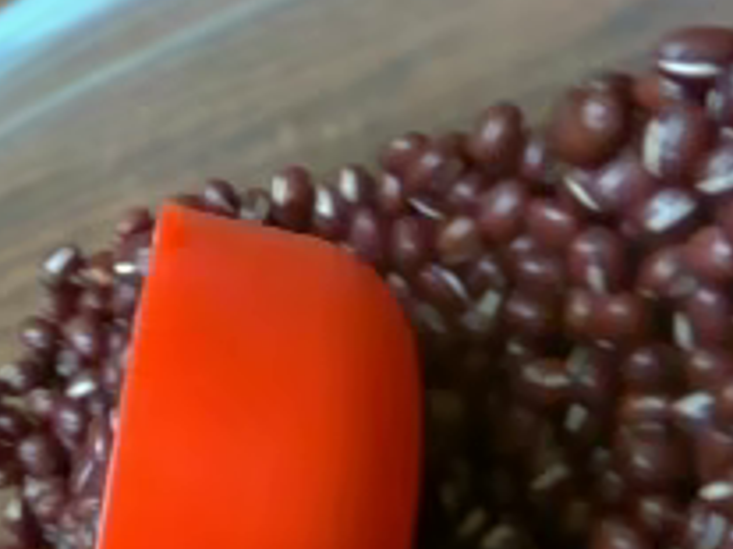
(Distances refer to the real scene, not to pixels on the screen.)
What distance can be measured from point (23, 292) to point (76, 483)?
0.10m

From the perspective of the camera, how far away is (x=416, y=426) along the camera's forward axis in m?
0.13

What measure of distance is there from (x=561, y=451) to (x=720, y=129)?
1.47 inches

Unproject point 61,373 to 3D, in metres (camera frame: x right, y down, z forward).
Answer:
(-0.047, 0.015, 0.174)

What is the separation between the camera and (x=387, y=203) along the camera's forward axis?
0.16m

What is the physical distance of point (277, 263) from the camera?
4.97 inches

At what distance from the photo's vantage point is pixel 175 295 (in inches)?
4.62

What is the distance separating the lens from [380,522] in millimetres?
117

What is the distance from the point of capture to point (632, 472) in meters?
0.13

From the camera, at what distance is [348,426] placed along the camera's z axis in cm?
11.7

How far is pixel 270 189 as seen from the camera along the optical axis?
0.556 feet

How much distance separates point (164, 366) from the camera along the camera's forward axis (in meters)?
0.11

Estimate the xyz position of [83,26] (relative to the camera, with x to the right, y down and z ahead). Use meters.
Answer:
(-0.034, -0.030, 0.140)

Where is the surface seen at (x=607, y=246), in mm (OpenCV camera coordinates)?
(24, -3, 133)
